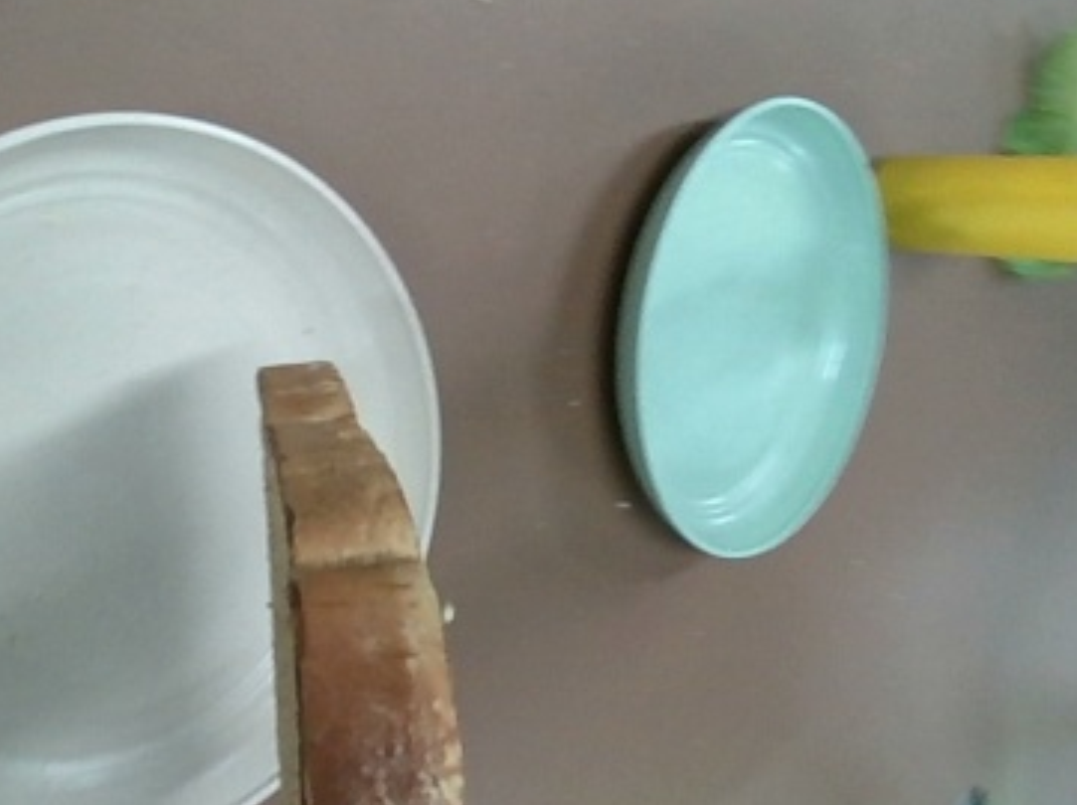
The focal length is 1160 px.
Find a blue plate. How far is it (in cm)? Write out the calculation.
Pixel: (753, 320)
Edges: (751, 108), (751, 553)
Apparent size = 553 - 108 = 445 px
Real size ≈ 19.4 cm
Depth = focal length * real size / apparent size = 1160 * 19.4 / 445 = 50.6 cm
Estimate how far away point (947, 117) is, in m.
0.643
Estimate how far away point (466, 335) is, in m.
0.405
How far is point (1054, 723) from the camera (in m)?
1.046
